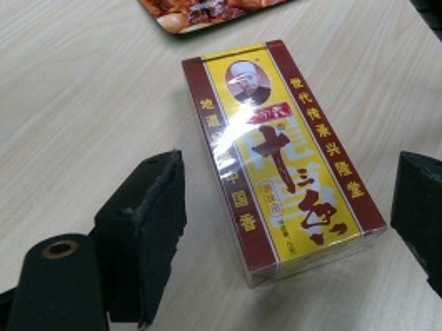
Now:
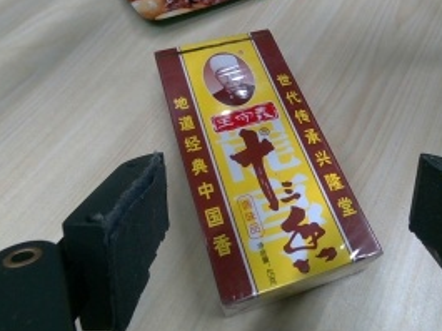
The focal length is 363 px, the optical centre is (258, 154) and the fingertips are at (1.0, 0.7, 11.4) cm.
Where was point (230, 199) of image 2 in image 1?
[253, 184]
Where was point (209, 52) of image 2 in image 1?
[229, 60]
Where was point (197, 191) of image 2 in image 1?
[224, 178]
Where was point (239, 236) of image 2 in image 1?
[262, 215]
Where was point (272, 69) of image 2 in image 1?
[286, 74]
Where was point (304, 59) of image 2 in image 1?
[313, 65]
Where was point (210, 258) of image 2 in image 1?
[237, 233]
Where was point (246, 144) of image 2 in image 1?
[265, 138]
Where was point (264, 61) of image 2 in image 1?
[278, 67]
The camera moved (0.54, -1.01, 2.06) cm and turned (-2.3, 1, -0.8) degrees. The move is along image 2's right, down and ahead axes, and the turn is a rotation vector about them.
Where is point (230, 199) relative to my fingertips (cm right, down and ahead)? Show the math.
Same point in image 1: (253, 184)
Lens distortion: small
Without the rotation = (253, 184) rotated by (2.3, -1, 0.8) degrees = (246, 169)
Shift in y = 169 − 199 = -30 px
Pixels from centre = 169 − 154 = 15 px
Depth = (focal length × move down − pixels from centre × move ahead) ÷ shift = (363 × (-1.01) − 15 × 2.06) ÷ (-30) = (-366.63 − 30.9) ÷ (-30) = -397.53 ÷ (-30) = 13.3 cm
Right of the camera = (x − centre x) × depth ÷ focal length = (230 − 258) × 13.3 ÷ 363 = -1.0 cm
Down from the camera = (y − centre y) × depth ÷ focal length = (199 − 154) × 13.3 ÷ 363 = 1.6 cm
From the fingertips = (right, down, depth) − fingertips = (-1.0, 1.6, 13.3) − (1.0, 0.7, 11.4) = (-2.0, 0.9, 1.9) cm
If I closed now, would that point be between the fingertips? no
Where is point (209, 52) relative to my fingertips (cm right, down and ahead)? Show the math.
Same point in image 1: (229, 60)
Lens distortion: small
Without the rotation = (229, 60) rotated by (2.3, -1, 0.8) degrees = (224, 44)
Shift in x = 224 − 209 = 15 px
Pixels from centre = 224 − 258 = -34 px
Depth = (focal length × move right − pixels from centre × move ahead) ÷ shift = (363 × 0.54 − (-34) × 2.06) ÷ 15 = (196.02 − (-70.04)) ÷ 15 = 266.06 ÷ 15 = 17.7 cm
Right of the camera = (x − centre x) × depth ÷ focal length = (209 − 258) × 17.7 ÷ 363 = -2.4 cm
Down from the camera = (y − centre y) × depth ÷ focal length = (52 − 154) × 17.7 ÷ 363 = -5.0 cm
From the fingertips = (right, down, depth) − fingertips = (-2.4, -5.0, 17.7) − (1.0, 0.7, 11.4) = (-3.4, -5.7, 6.3) cm
If I closed now, would that point be between the fingertips? no
